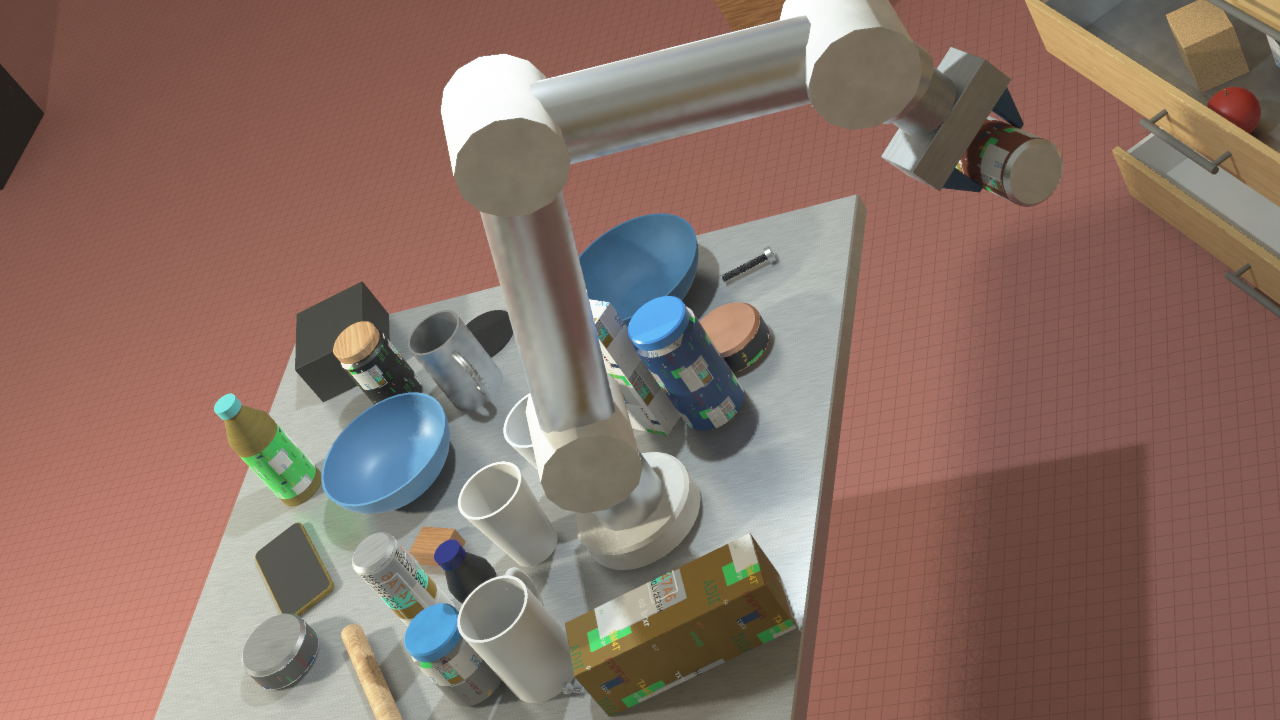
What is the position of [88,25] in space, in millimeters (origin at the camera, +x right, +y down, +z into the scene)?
(-1534, -931, 5400)

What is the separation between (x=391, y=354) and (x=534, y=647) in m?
0.57

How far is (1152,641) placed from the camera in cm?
244.6

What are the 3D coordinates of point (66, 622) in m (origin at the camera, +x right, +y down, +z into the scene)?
(-1.053, 0.482, 3.564)

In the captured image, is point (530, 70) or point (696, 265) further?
point (696, 265)

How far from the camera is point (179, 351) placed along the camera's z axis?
401.4 cm

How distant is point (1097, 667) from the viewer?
2459 mm

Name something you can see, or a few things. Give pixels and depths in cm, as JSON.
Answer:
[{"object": "jar", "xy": [374, 363], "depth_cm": 235.7}, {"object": "bowl", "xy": [387, 454], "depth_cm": 235.7}]

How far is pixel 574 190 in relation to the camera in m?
3.73

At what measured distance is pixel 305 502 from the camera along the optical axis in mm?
2385

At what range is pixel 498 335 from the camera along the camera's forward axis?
2.42m

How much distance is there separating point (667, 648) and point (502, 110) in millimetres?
546

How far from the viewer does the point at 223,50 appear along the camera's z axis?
4.88 meters

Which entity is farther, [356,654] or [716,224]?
[716,224]

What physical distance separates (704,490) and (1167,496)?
819 mm

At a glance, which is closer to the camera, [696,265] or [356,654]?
[356,654]

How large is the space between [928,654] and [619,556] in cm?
72.9

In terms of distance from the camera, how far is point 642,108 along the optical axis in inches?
67.76
